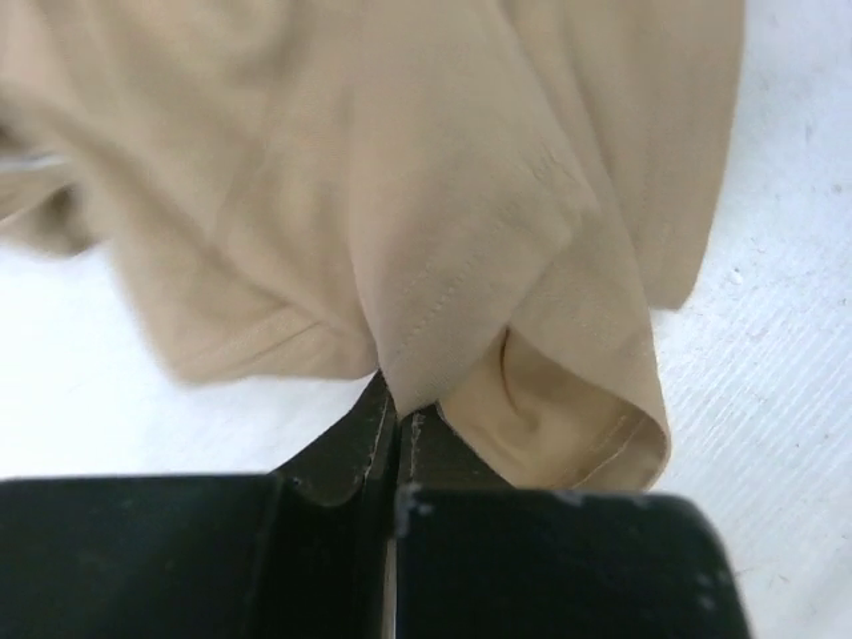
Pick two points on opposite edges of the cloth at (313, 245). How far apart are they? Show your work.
Real size ≈ 23.5 cm
Edge pixels: (33, 245), (704, 245)
Size in pixels = 704 − 33 = 671 px
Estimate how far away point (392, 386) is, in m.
0.126
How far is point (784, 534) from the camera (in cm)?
18.9
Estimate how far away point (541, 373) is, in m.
0.163
